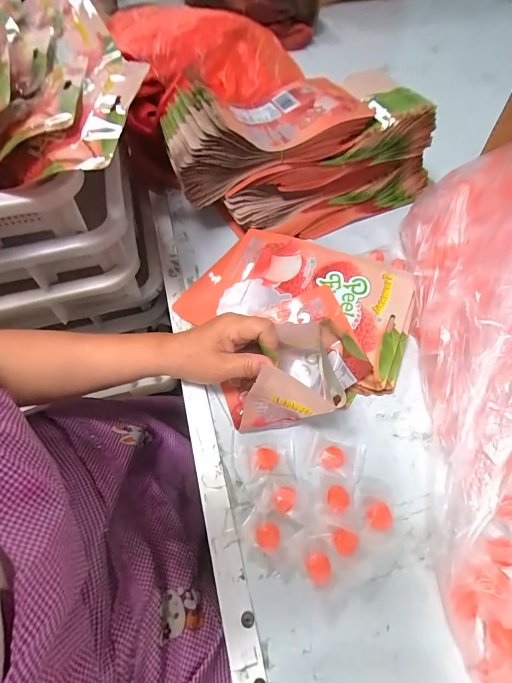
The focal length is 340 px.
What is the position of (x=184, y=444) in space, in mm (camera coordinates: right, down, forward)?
(-107, 154, 513)

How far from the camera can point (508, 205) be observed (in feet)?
1.12

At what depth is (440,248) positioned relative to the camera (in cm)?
37.4

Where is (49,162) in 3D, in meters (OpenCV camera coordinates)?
(-0.176, -0.153, 0.293)

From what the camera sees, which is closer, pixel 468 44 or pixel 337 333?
pixel 337 333

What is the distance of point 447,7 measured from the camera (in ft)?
2.05

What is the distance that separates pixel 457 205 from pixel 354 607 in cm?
39.6

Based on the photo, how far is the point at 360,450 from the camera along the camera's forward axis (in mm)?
324

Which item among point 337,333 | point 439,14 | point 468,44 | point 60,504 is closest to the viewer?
point 60,504

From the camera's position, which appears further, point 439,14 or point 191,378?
point 439,14

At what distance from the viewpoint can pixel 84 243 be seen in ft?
1.23

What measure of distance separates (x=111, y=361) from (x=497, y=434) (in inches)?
13.54

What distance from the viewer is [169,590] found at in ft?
1.11

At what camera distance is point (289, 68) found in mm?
531

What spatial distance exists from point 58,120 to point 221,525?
0.38 m

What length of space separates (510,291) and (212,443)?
0.31 metres

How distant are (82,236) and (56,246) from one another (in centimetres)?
2.8

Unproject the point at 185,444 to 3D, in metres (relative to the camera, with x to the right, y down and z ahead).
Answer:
(-0.105, 0.154, 0.513)

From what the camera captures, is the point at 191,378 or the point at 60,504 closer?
the point at 60,504

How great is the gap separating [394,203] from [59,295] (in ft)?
1.60

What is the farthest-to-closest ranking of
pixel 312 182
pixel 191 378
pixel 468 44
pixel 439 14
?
1. pixel 468 44
2. pixel 439 14
3. pixel 312 182
4. pixel 191 378

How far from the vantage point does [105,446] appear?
0.39 metres

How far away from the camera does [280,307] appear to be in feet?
1.31
